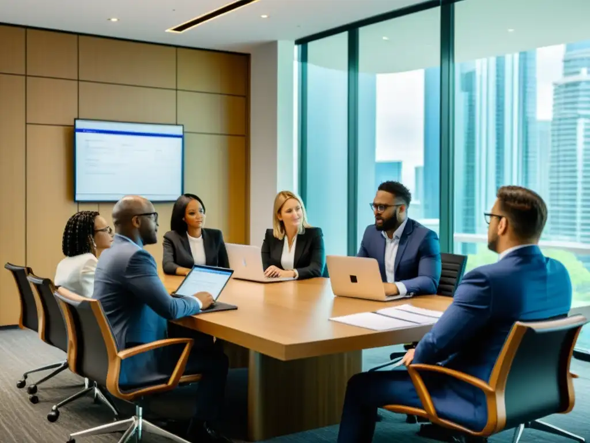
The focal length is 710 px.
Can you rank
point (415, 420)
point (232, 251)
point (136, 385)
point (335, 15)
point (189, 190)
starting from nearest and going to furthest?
1. point (136, 385)
2. point (415, 420)
3. point (232, 251)
4. point (335, 15)
5. point (189, 190)

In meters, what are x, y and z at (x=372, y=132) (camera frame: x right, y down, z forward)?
(0.87, -1.00, 7.98)

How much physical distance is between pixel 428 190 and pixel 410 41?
1.57 m

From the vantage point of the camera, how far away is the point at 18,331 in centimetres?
788

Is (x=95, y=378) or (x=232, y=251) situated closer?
(x=95, y=378)

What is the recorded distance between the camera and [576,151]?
603cm

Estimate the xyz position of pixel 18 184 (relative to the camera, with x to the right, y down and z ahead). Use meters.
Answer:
(-3.06, -0.41, 7.91)

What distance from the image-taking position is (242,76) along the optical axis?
31.0 ft

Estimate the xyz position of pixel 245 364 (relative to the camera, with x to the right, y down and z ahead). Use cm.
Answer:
(-39, 113, 562)

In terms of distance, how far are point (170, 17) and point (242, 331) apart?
16.4 feet

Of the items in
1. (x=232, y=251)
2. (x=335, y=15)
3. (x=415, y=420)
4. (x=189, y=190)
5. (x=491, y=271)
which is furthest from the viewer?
(x=189, y=190)

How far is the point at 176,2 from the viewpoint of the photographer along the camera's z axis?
6852mm

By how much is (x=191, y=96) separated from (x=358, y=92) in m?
2.24

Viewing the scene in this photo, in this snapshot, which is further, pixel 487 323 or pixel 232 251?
pixel 232 251

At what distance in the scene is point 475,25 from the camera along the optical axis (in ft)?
22.0

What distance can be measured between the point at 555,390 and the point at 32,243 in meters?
6.42

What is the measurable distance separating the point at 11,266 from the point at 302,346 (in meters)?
2.92

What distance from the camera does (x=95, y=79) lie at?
27.4ft

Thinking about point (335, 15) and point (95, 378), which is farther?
point (335, 15)

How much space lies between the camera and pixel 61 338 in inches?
181

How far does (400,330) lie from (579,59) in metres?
3.73

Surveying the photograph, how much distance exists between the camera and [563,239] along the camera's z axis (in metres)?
6.11

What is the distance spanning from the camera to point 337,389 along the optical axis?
457cm
